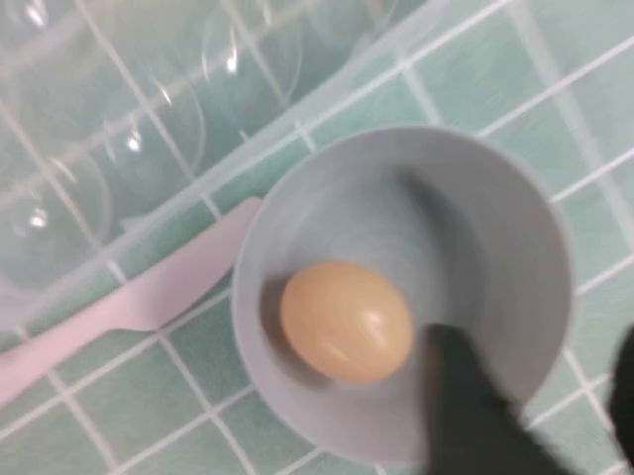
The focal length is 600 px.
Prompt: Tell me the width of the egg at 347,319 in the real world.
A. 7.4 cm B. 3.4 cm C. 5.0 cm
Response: C

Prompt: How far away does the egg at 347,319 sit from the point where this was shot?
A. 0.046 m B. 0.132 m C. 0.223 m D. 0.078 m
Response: C

